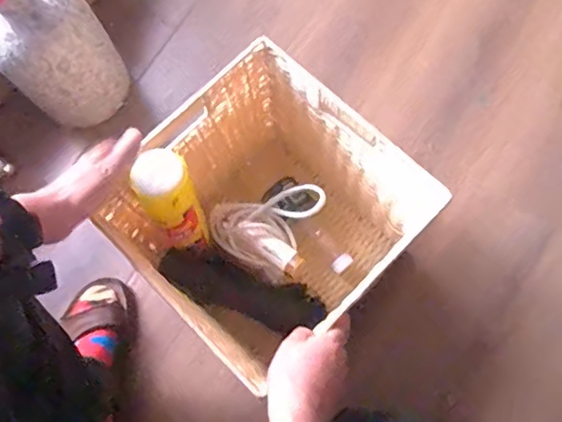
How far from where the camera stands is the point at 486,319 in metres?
0.80

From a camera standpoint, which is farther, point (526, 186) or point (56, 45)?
point (526, 186)

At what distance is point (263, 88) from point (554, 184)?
0.50 meters

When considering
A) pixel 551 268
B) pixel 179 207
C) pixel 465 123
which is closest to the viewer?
pixel 179 207

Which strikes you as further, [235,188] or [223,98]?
[235,188]

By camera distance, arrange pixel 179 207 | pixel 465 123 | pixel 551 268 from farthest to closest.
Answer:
1. pixel 465 123
2. pixel 551 268
3. pixel 179 207

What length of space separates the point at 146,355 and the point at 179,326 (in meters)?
0.06

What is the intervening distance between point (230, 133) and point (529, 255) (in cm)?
49.4

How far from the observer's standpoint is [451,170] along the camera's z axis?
0.85m

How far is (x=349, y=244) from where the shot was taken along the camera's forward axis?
826mm

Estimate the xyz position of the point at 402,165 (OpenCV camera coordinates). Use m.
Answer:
(0.135, -0.051, 0.582)

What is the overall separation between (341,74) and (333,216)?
261mm

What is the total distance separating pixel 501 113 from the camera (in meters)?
0.88

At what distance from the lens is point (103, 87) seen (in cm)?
84.6

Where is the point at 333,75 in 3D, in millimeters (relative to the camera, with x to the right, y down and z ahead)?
(93, -239, 918)

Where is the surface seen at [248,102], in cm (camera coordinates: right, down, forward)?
(-4.4, -14.7, 70.4)

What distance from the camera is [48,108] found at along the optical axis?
0.83 meters

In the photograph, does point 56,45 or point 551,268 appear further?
point 551,268

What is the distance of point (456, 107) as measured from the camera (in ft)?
2.93

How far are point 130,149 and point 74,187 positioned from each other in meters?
0.07

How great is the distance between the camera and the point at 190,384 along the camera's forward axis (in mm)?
795

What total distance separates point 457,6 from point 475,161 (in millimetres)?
299

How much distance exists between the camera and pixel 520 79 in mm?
899
